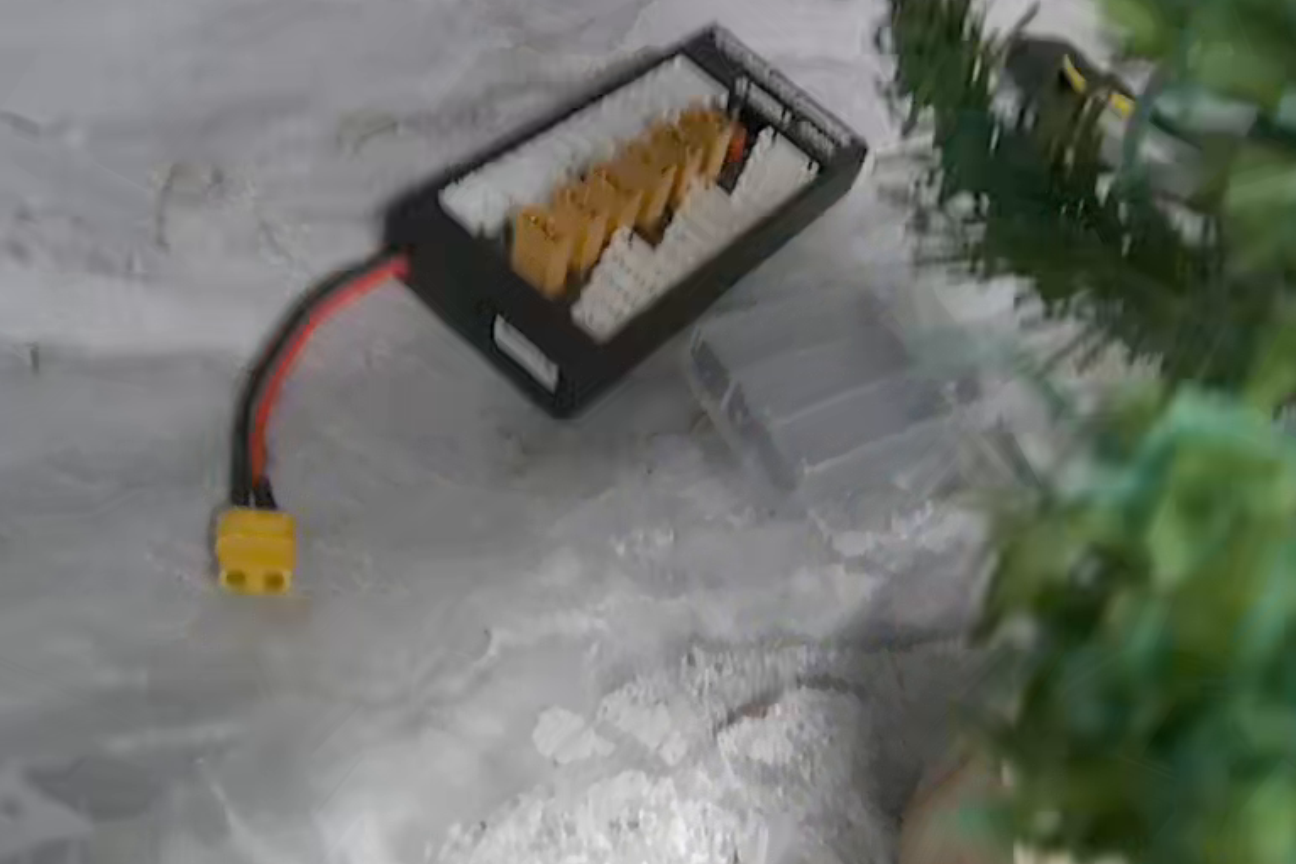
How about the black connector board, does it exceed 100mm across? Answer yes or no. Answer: no
